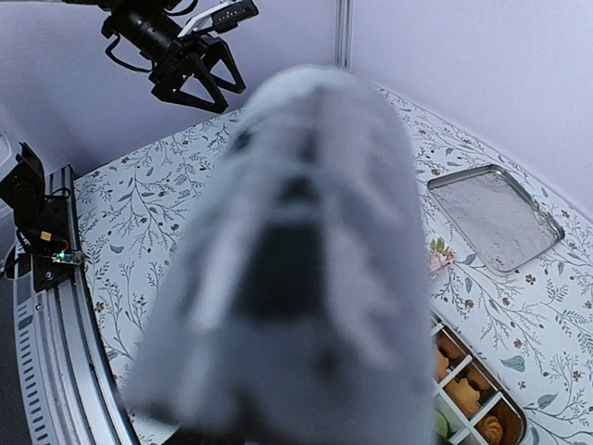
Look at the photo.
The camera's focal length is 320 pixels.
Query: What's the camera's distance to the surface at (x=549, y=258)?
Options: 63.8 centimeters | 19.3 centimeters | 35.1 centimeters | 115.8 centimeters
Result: 35.1 centimeters
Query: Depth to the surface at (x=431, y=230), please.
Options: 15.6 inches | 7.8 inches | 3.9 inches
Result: 15.6 inches
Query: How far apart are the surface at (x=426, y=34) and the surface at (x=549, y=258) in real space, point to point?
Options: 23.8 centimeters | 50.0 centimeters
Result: 50.0 centimeters
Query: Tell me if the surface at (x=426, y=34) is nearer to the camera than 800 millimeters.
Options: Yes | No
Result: Yes
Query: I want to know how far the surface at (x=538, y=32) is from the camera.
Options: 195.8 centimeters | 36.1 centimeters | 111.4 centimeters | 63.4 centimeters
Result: 36.1 centimeters
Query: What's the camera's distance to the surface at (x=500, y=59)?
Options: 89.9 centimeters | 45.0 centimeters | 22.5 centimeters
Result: 45.0 centimeters
